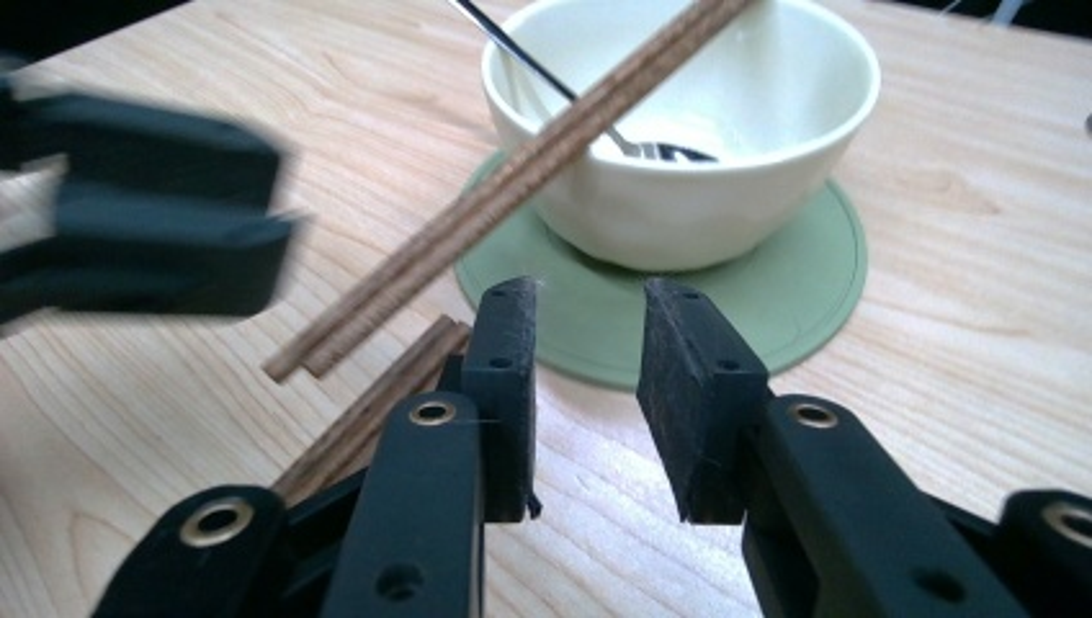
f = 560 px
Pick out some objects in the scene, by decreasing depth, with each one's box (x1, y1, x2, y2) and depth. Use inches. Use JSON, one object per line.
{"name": "metal spoon", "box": [448, 0, 716, 162], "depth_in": 8.3}
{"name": "white bowl", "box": [482, 0, 881, 273], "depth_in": 8.2}
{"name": "green round placemat", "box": [456, 183, 868, 389], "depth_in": 7.7}
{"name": "brown wooden chopstick", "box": [273, 317, 471, 505], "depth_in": 6.6}
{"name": "brown wooden chopstick", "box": [265, 0, 749, 381], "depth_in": 4.2}

